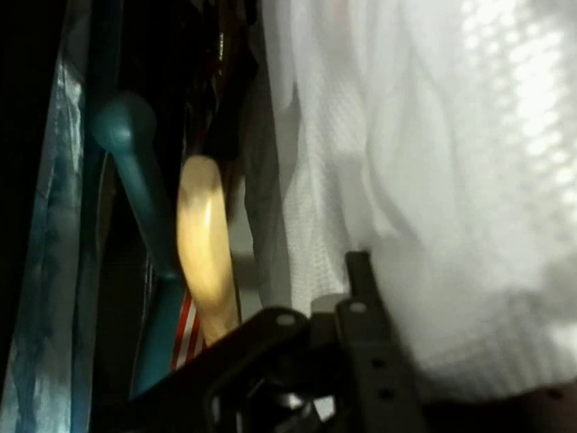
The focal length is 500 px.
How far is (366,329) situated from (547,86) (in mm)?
61

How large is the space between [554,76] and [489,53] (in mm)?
13

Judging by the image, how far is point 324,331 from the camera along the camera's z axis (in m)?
0.12

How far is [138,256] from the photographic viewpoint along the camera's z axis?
0.38 m

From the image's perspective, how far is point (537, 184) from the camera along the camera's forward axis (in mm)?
96

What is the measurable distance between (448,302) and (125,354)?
303mm

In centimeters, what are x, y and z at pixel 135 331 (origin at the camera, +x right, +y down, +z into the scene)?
(-11.2, 8.4, 36.5)

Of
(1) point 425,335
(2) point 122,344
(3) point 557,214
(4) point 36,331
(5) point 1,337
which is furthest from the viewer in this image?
(2) point 122,344

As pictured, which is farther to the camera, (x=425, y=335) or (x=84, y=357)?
(x=84, y=357)

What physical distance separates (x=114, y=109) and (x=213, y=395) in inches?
6.18

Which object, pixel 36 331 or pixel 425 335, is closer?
pixel 425 335

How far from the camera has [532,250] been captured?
97 mm

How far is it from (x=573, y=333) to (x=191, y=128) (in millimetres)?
478

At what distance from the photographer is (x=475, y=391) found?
0.11 meters

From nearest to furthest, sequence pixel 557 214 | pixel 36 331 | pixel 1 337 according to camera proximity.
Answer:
1. pixel 557 214
2. pixel 1 337
3. pixel 36 331

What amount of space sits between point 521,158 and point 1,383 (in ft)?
0.64

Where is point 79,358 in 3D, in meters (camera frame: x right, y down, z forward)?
(-0.099, 0.068, 0.236)

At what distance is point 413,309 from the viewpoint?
0.394 feet

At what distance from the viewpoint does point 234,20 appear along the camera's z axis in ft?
1.96

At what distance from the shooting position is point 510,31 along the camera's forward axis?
0.325ft

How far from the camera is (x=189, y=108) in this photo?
0.54m

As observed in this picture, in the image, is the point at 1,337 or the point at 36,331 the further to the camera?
the point at 36,331

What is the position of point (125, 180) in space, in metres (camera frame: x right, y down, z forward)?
(-0.078, -0.017, 0.239)
